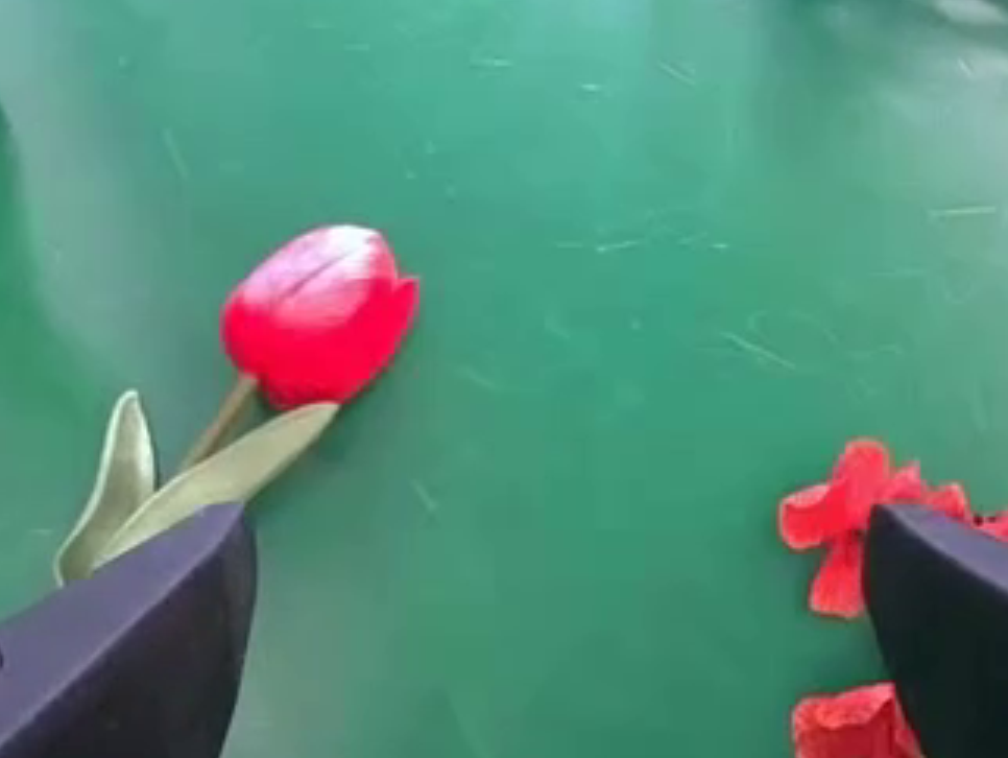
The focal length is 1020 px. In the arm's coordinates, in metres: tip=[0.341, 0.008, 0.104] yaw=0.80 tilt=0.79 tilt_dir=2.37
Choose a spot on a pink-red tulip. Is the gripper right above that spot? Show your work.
Pink-red tulip: pixel (320, 314)
Where the gripper would land: (537, 692)
Gap right in the picture ≈ -0.046 m
Gap up in the picture ≈ 0.075 m
Picture right, in the arm's axes = (cos(yaw), sin(yaw)) = (cos(0.80), sin(0.80)) = (0.697, 0.717)
Picture up, in the arm's axes = (-sin(yaw), cos(yaw)) = (-0.717, 0.697)
Move = gap right × picture right + gap up × picture up = -0.046 × (0.697, 0.717) + 0.075 × (-0.717, 0.697) = (-0.086, 0.019) m
Goal = tip + move = (0.341, 0.008) + (-0.086, 0.019) = (0.255, 0.027) m
Distance to move = √((-0.086)² + 0.019²) = 0.088 m
Lined up (within 0.02 m)? 0.088 ≥ 0.02, so no
